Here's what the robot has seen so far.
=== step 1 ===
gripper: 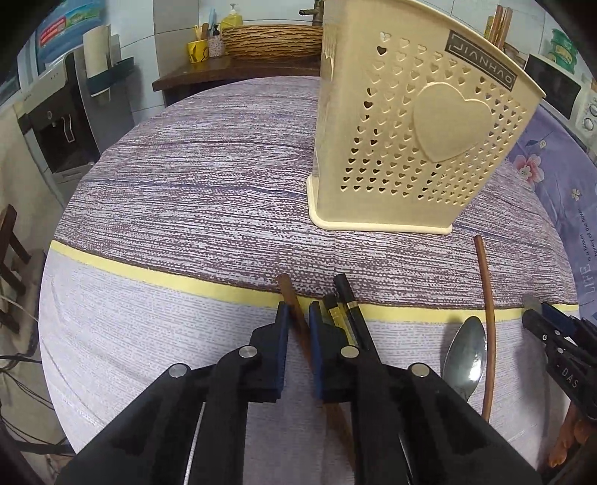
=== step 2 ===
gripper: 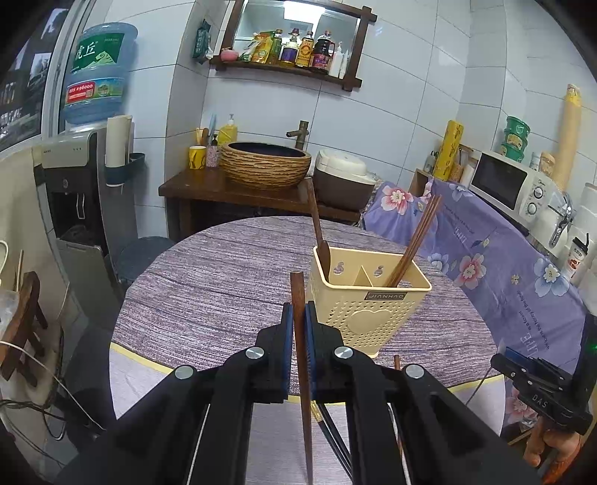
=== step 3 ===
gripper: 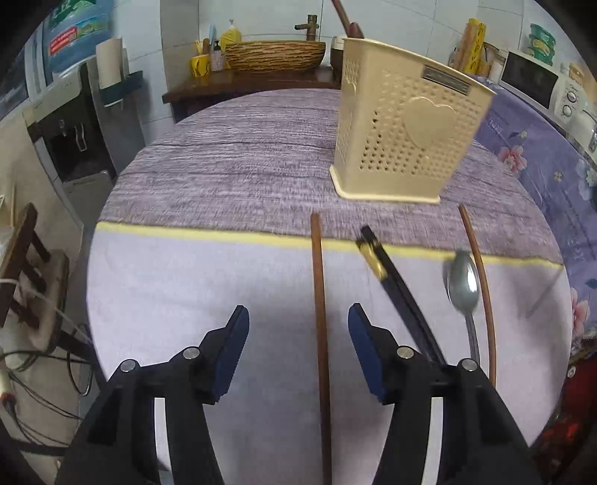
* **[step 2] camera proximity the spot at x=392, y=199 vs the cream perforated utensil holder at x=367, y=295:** the cream perforated utensil holder at x=367, y=295
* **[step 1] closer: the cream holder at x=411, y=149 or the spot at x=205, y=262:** the cream holder at x=411, y=149
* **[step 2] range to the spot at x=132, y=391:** 19.1 cm
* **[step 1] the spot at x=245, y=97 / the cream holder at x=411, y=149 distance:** 31.9 cm
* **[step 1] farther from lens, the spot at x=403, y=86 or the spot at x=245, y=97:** the spot at x=245, y=97
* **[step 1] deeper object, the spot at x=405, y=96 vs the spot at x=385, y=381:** the spot at x=405, y=96
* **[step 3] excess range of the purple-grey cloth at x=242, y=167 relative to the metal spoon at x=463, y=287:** 9.5 cm
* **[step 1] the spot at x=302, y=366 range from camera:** 11.3 cm
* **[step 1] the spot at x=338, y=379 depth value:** 6.8 cm
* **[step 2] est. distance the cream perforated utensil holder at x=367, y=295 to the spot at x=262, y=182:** 69.5 cm
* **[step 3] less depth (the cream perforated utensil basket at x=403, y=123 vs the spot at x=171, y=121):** the cream perforated utensil basket at x=403, y=123
